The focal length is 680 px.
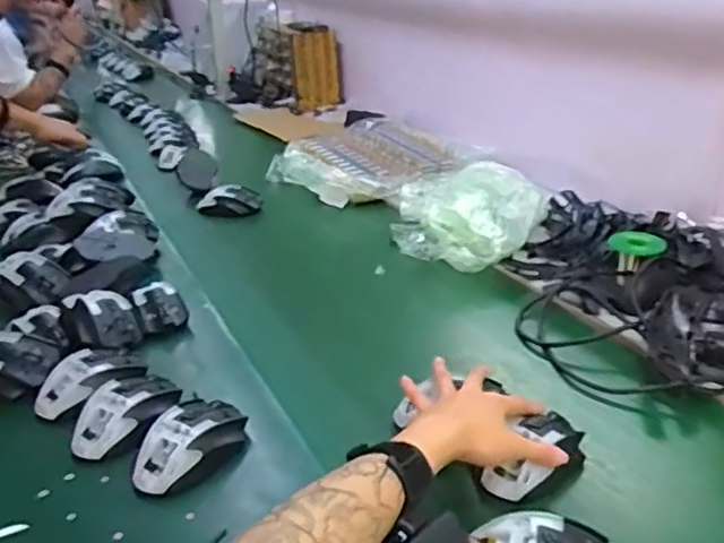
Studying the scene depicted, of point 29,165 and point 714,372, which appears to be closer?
point 714,372

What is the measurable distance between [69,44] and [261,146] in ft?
3.21

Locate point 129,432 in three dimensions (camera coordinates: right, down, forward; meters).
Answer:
(-0.223, 0.155, 0.651)

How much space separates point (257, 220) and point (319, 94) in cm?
85.9

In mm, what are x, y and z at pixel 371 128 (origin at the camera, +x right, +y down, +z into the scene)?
(22, -329, 1559)

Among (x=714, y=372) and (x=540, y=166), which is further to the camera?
(x=540, y=166)

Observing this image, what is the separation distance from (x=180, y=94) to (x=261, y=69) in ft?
2.33

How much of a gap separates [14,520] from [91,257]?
486 millimetres

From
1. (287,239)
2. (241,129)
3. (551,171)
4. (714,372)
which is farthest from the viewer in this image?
(241,129)

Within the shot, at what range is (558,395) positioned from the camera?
0.71 metres

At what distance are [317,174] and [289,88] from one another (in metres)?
0.85

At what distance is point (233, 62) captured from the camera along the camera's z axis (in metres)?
2.13

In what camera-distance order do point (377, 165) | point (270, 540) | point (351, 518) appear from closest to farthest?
point (270, 540), point (351, 518), point (377, 165)

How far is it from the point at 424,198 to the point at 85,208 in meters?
0.54

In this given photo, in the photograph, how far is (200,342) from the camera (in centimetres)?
87.1

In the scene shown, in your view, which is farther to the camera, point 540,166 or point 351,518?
point 540,166

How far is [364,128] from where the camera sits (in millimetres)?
1555

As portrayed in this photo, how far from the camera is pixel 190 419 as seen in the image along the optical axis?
0.63 m

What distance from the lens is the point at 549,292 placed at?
0.89 metres

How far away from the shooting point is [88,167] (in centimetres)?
136.5

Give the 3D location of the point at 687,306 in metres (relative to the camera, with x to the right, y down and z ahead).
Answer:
(0.358, 0.038, 0.748)

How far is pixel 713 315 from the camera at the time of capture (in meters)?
0.83

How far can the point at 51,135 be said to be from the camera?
4.668 feet
